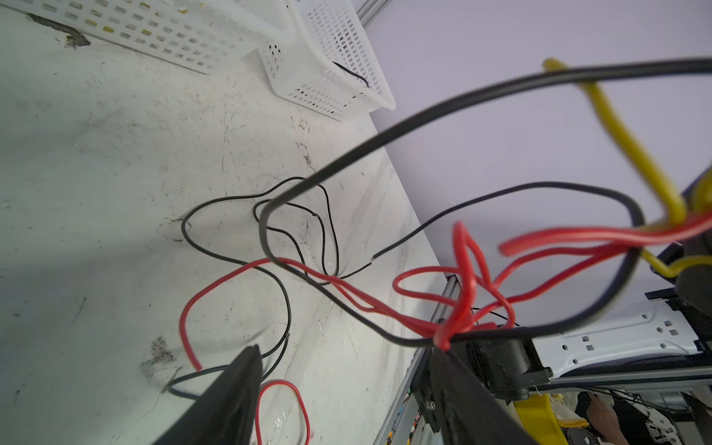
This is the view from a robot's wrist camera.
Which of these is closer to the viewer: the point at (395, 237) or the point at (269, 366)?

point at (269, 366)

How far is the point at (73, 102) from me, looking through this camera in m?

0.182

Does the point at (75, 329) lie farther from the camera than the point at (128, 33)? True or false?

False

